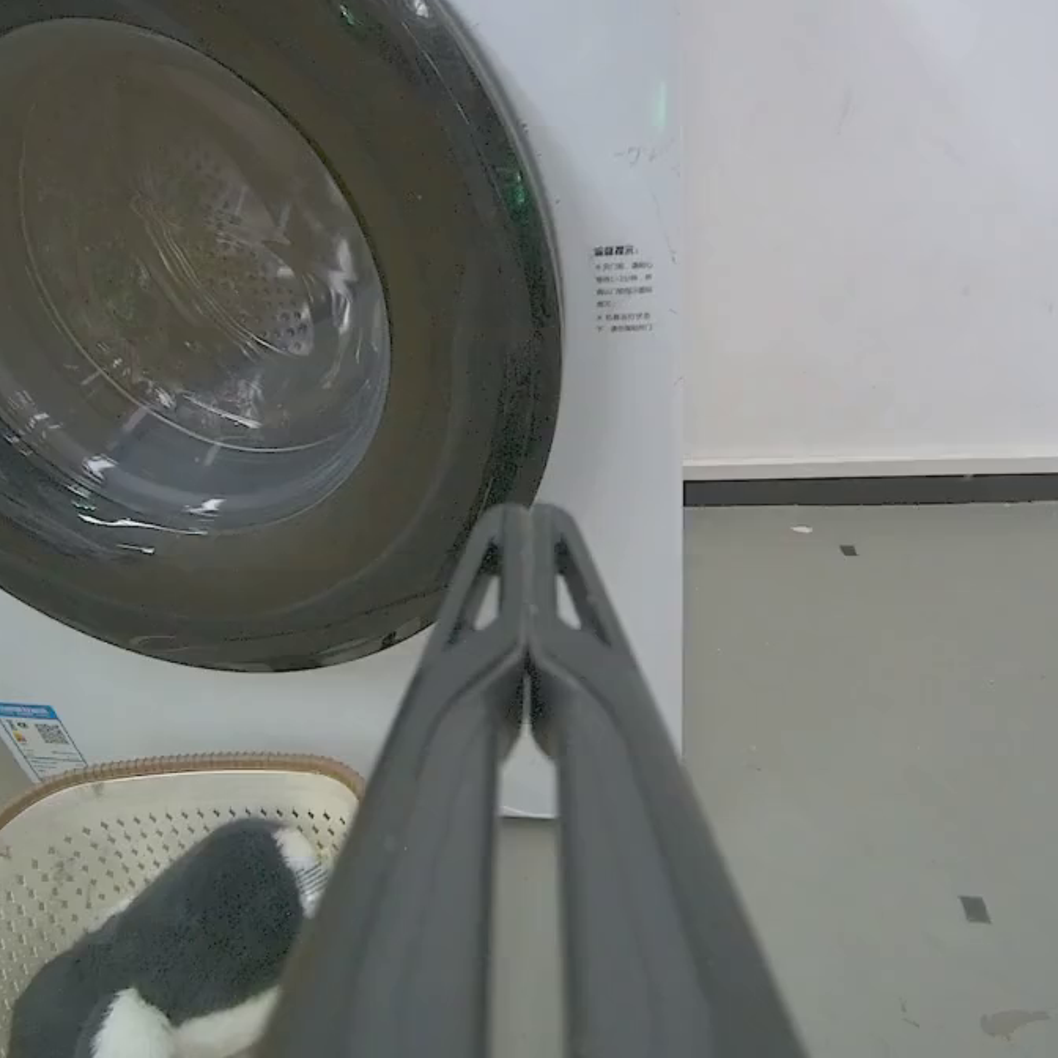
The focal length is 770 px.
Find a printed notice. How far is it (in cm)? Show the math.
Location: (624, 273)
Opposite edges: (623, 244), (623, 332)
Span in the image = 332 - 244 = 88 px
True span: about 4.5 cm
Depth = focal length * true span / span in the image = 770 * 4.5 / 88 = 39.4 cm
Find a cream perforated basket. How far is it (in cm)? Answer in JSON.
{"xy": [99, 827], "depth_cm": 59.1}
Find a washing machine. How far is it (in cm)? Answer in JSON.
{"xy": [183, 202], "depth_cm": 45.2}
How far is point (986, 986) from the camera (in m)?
0.514
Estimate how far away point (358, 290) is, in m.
0.466
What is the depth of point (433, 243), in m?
0.370
